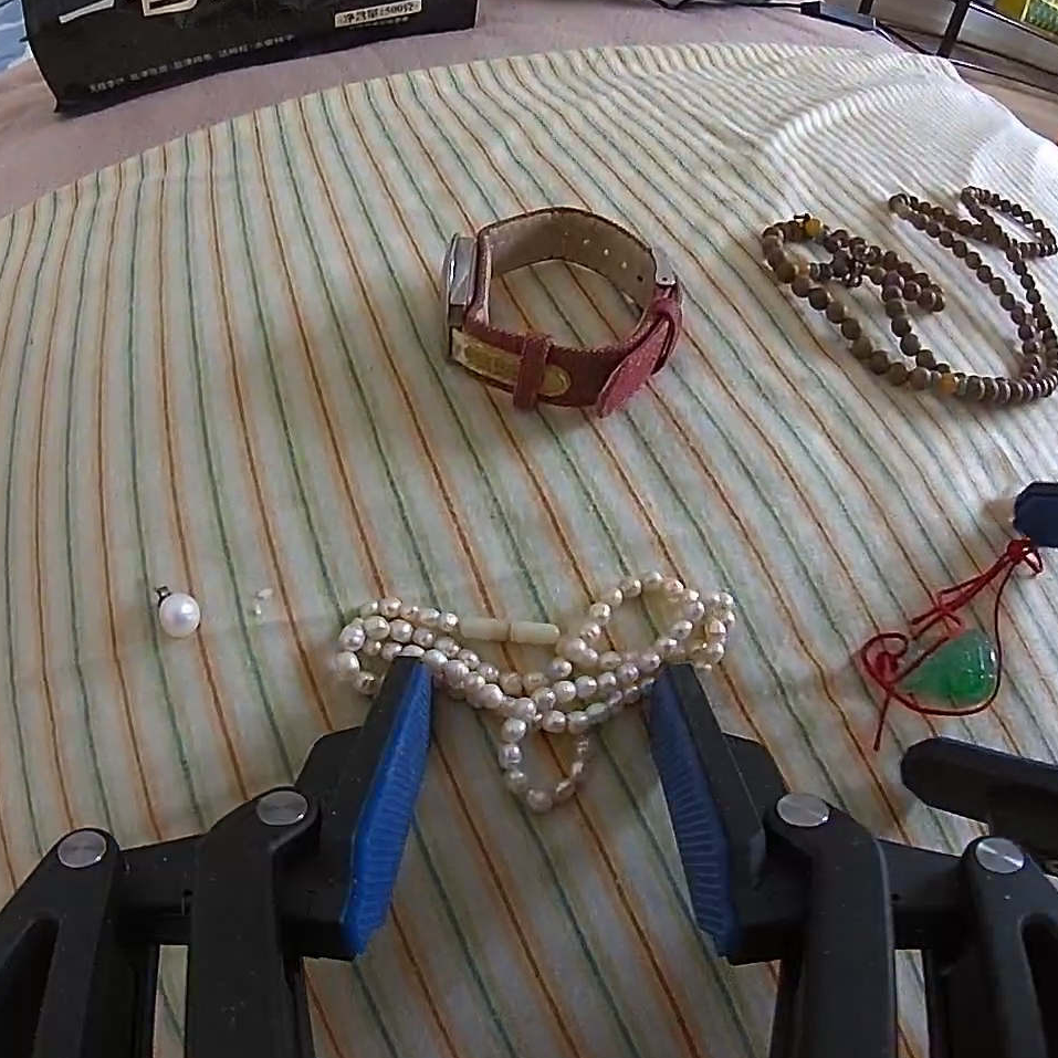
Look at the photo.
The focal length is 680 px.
Input: Set the gripper width for the watch: how wide is it?
Output: 53 mm
Input: camera to the watch distance pls
Output: 145 mm
